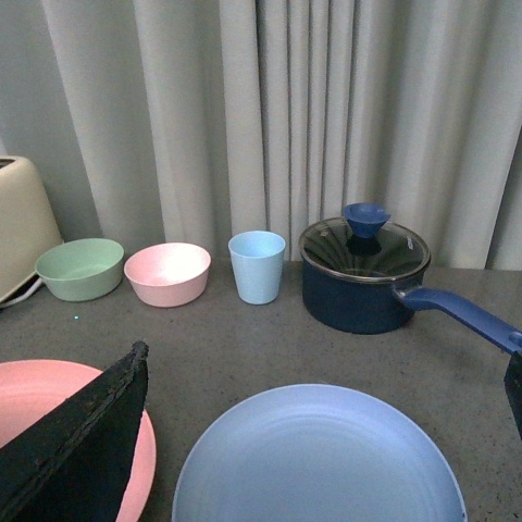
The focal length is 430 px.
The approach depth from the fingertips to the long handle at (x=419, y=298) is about 0.316 meters.
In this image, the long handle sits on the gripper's right.
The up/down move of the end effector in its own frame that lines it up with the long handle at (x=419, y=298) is 0.197 meters down.
